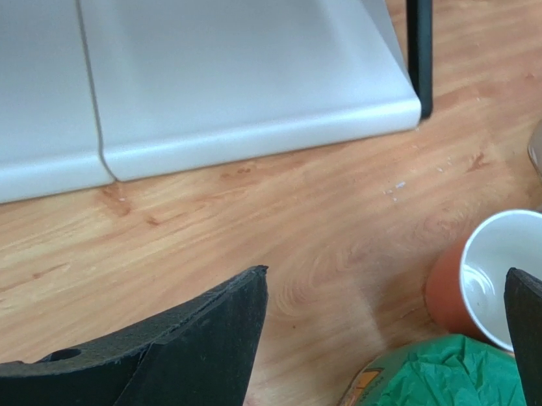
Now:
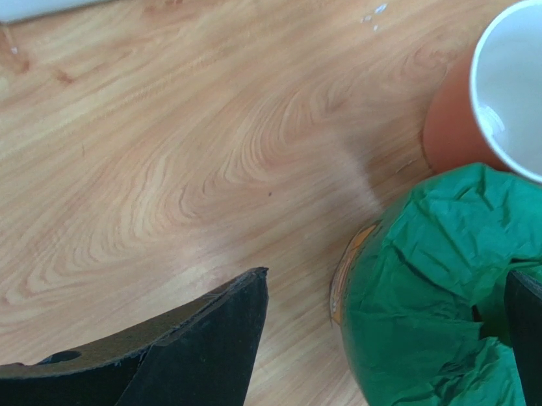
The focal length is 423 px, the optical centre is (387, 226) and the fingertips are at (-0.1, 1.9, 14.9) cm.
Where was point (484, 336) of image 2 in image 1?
out of view
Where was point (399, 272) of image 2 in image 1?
out of view
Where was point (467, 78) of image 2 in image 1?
[459, 259]
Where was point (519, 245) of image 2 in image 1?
[489, 404]
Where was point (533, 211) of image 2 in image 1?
[502, 377]
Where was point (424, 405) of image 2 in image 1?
out of view
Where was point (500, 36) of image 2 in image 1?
[490, 229]
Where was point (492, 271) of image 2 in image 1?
out of view
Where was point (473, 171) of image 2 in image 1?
[456, 340]
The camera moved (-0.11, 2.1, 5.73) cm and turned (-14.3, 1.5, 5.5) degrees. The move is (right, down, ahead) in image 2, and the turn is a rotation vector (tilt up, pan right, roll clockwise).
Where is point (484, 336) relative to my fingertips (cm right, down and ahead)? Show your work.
Same point in image 1: out of view, so can't triangulate
Estimated depth ~ 14.5 cm
Right of the camera = (x - centre x) * depth / focal length = (484 - 387) * 14.5 / 423 = 3.3 cm
Down from the camera = (y - centre y) * depth / focal length = (336 - 226) * 14.5 / 423 = 3.8 cm
Offset = (right, down, depth) - fingertips = (3.3, 3.8, 14.5) - (-0.1, 1.9, 14.9) = (3.4, 1.9, -0.4) cm
Would the fingertips close on that exact spot? maybe
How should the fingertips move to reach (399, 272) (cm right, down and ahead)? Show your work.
Same point in image 1: out of view, so can't triangulate
Estimated depth ~ 14.8 cm
Right of the camera = (x - centre x) * depth / focal length = (399 - 387) * 14.8 / 423 = 0.4 cm
Down from the camera = (y - centre y) * depth / focal length = (272 - 226) * 14.8 / 423 = 1.6 cm
Offset = (right, down, depth) - fingertips = (0.4, 1.6, 14.8) - (-0.1, 1.9, 14.9) = (0.5, -0.3, -0.1) cm
Would the fingertips close on that exact spot? yes
